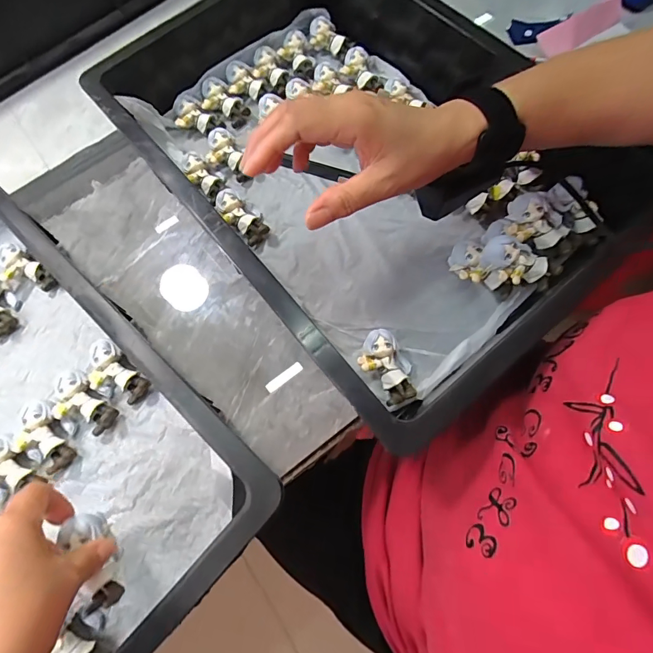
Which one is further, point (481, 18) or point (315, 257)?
point (481, 18)

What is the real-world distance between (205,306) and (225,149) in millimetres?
162

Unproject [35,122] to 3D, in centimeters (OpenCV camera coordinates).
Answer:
(-34.3, -24.0, 46.6)

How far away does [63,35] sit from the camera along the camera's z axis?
18.42 inches

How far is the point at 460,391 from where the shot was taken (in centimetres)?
27.7

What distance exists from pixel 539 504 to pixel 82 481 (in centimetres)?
33.6

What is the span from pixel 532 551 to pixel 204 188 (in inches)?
15.21

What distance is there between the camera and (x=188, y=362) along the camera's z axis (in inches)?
14.92

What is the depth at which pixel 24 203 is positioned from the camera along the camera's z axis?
437mm

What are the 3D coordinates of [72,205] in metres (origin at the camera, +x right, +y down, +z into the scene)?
(-0.276, -0.131, 0.435)

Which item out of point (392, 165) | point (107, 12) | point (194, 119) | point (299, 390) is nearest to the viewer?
point (392, 165)

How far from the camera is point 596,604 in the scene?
182mm

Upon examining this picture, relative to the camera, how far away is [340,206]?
26.7 cm

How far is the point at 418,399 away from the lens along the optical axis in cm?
34.9

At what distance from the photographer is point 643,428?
0.215m

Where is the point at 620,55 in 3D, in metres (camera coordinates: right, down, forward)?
(0.196, -0.182, 0.277)

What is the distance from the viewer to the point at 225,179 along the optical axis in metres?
0.422

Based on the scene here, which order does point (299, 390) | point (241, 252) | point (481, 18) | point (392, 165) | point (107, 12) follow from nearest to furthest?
point (392, 165)
point (241, 252)
point (299, 390)
point (107, 12)
point (481, 18)

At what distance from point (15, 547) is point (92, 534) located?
2.73 inches

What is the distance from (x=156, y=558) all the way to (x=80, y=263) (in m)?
0.285

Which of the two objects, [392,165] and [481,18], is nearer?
[392,165]

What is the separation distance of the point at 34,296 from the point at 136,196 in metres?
0.143
